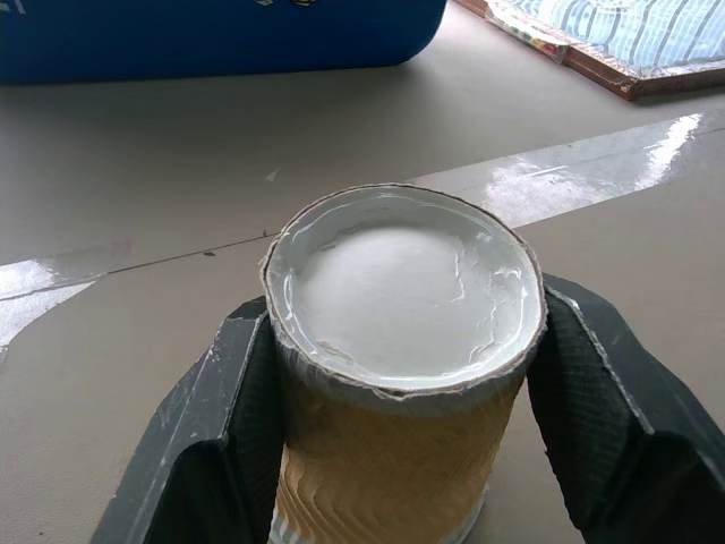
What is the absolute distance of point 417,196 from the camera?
0.329ft

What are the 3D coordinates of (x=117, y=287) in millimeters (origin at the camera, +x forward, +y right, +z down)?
(174, -97, 5)

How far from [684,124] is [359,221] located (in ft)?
1.147

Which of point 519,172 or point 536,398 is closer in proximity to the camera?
point 536,398

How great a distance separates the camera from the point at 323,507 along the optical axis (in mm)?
90

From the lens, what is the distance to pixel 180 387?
6.6 cm

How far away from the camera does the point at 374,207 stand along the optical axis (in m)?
0.100

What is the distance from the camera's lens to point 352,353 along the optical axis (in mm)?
74

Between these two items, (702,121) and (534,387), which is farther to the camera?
(702,121)

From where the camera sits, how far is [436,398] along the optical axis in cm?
6.7

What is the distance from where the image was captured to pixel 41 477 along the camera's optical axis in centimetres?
11.8

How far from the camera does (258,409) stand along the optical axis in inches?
2.82

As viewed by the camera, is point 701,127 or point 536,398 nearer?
point 536,398

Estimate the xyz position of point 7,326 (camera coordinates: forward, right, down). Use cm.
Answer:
(15.7, -12.8, 1.9)

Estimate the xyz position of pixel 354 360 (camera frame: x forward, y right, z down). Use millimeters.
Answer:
(73, -2, 14)

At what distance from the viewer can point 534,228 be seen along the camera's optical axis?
0.738 feet

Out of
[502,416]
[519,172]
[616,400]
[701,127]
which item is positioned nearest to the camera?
[616,400]

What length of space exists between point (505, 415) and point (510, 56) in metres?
0.433

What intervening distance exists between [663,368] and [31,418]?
0.523ft

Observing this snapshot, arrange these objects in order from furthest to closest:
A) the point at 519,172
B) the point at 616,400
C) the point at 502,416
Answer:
the point at 519,172, the point at 502,416, the point at 616,400

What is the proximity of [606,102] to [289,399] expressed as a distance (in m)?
0.381

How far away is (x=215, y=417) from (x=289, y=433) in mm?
27
